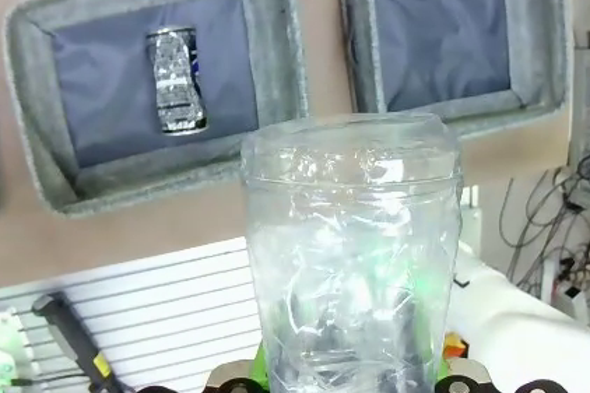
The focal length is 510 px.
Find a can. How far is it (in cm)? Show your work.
Pixel: (171, 45)
Edges: (169, 27), (184, 133)
Apparent size = √((184 − 169)² + (133 − 27)²) = 107 px
Real size ≈ 10.9 cm
Distance from the camera = focal length × real size ÷ apparent size = 510 × 10.9 ÷ 107 = 52.0 cm
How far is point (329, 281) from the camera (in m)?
0.103
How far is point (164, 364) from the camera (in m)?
0.795
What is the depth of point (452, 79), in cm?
64.1
